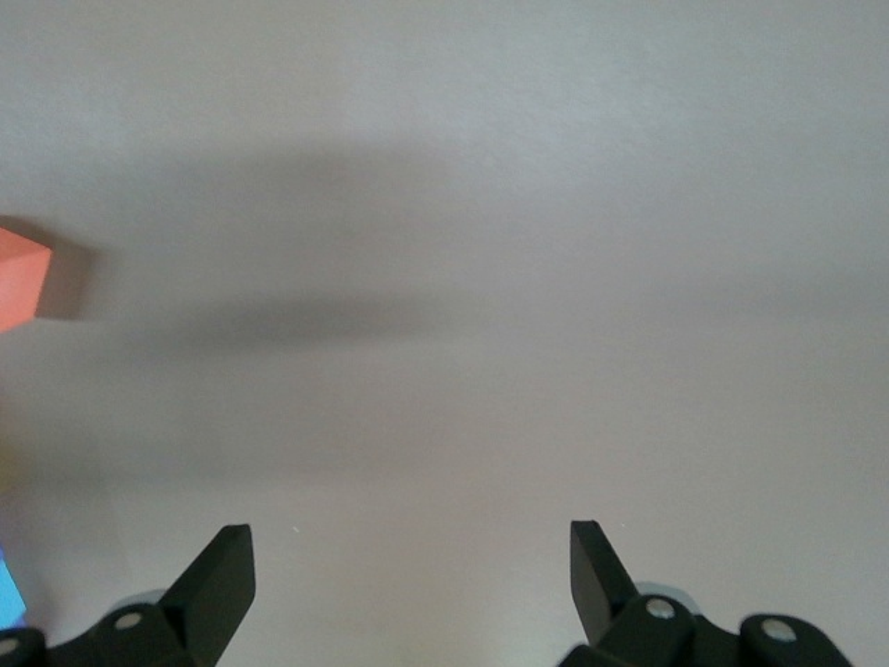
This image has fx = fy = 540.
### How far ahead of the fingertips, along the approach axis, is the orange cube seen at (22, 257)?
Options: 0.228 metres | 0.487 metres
0.228 metres

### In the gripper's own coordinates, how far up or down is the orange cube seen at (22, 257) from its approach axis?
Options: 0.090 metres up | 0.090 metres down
0.090 metres up

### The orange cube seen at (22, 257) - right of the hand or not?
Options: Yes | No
No

